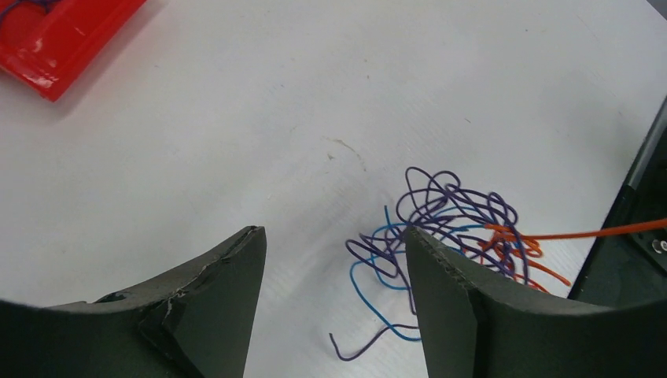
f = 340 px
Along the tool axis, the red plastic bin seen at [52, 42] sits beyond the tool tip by 11 cm.
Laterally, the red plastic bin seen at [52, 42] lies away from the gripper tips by 16 cm left.
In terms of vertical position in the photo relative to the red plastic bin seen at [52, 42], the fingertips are further down.
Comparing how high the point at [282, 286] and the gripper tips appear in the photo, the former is lower.
